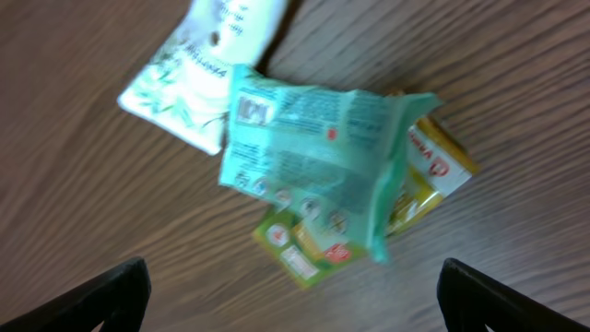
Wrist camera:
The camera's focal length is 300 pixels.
<question>sideways + vertical offset from gripper axis to the barcode at x=254, y=106
Report lengths in cm. Use signs: + is right and up.</question>
<answer>(-2, 3)</answer>
<question>Let me know the depth of the green packet at x=281, y=234. Report lengths in cm.</question>
<answer>19</answer>
<question>what's the forward distance to the barcode at x=254, y=106 from the fingertips along the gripper's axis
Report lengths in cm.</question>
<answer>11</answer>
